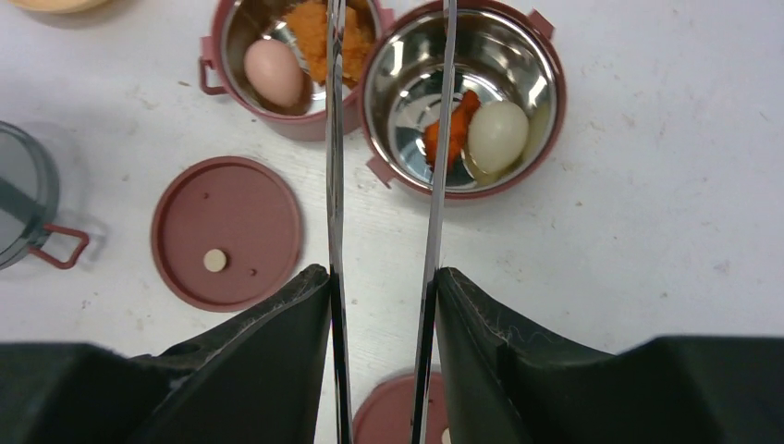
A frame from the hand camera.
Quick one: lateral offset from the jaws to the egg @ (273, 71)? -> Roughly 9.7cm to the left for the egg @ (273, 71).
How far ahead of your fingertips is the egg @ (273, 71), counting only the way the gripper faces? -> It's 23.9cm.
